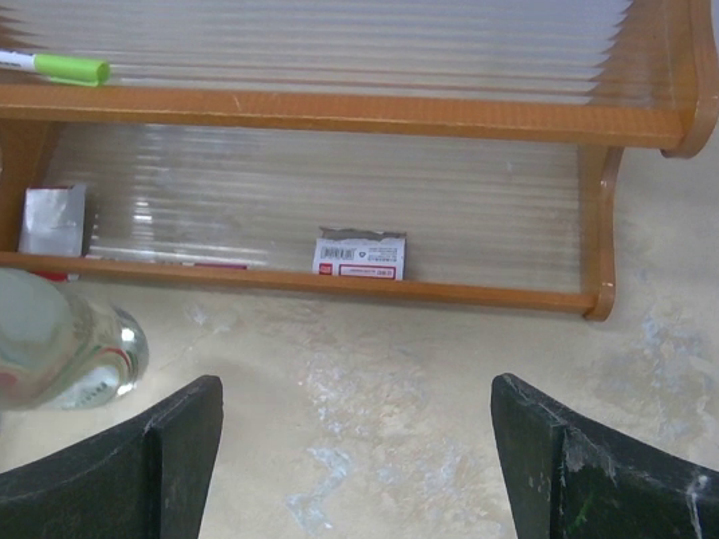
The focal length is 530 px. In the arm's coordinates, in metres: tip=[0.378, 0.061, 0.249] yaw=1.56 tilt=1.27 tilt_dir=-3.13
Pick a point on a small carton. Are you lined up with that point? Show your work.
Small carton: at (358, 252)
Spot straight below the gripper: (386, 475)
Gap right in the image: about -0.016 m
Gap up in the image: about 0.162 m
Image right, in the arm's axes = (cos(yaw), sin(yaw)) = (cos(1.56), sin(1.56)) = (0.011, 1.000)
Image up, in the arm's axes = (-sin(yaw), cos(yaw)) = (-1.000, 0.011)
Move = gap right * image right + gap up * image up = -0.016 * (0.011, 1.000) + 0.162 * (-1.000, 0.011) = (-0.162, -0.014) m
Target = tip + move = (0.378, 0.061) + (-0.162, -0.014) = (0.216, 0.047) m
Length of the move = sqrt((-0.162)^2 + (-0.014)^2) = 0.163 m
Lined up (within 0.02 m)? 0.163 >= 0.02, so no
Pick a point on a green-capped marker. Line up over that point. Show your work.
Green-capped marker: at (16, 61)
Spot straight below the gripper: (386, 475)
Gap right in the image: about -0.200 m
Gap up in the image: about 0.214 m
Image right, in the arm's axes = (cos(yaw), sin(yaw)) = (cos(1.56), sin(1.56)) = (0.011, 1.000)
Image up, in the arm's axes = (-sin(yaw), cos(yaw)) = (-1.000, 0.011)
Move = gap right * image right + gap up * image up = -0.200 * (0.011, 1.000) + 0.214 * (-1.000, 0.011) = (-0.216, -0.198) m
Target = tip + move = (0.378, 0.061) + (-0.216, -0.198) = (0.162, -0.137) m
Length of the move = sqrt((-0.216)^2 + (-0.198)^2) = 0.293 m
Lined up already (within 0.02 m)? 0.293 >= 0.02, so no
